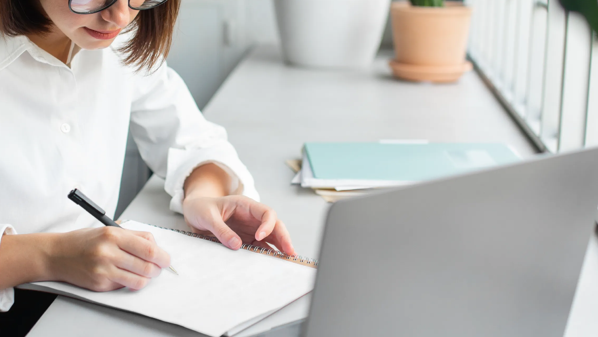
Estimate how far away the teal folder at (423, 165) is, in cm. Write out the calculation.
Edges: (303, 160), (519, 160)
True size ≈ 37.7 cm
Size in pixels = 519 − 303 = 216 px
Focal length ≈ 820 px
Depth = focal length × true size ÷ size in pixels = 820 × 37.7 ÷ 216 = 143.1 cm
